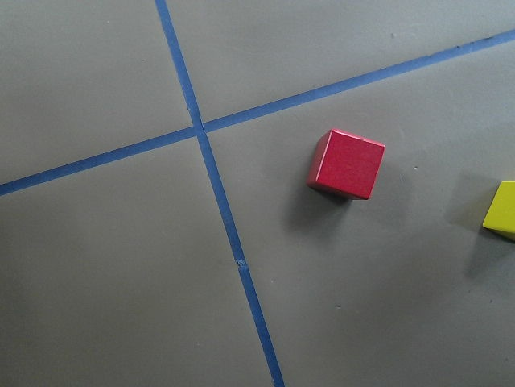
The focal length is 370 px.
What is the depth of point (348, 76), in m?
0.361
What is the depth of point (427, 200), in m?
0.363
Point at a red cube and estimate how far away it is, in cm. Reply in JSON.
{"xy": [347, 164], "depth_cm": 31.2}
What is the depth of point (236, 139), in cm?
35.7
